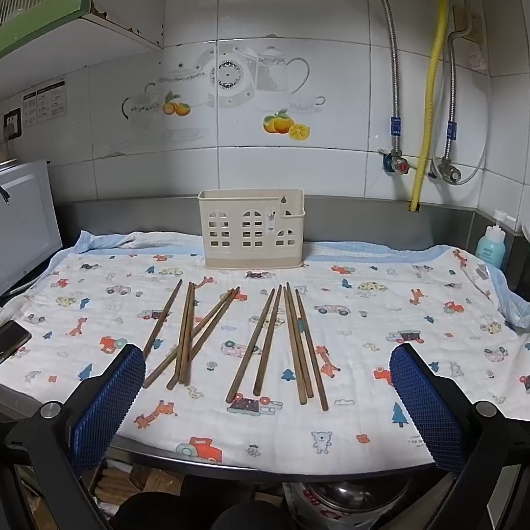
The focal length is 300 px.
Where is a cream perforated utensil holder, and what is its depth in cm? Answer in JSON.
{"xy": [252, 228], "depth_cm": 54.9}
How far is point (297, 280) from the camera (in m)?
0.55
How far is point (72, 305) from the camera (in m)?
0.46
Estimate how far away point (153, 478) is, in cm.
66.9
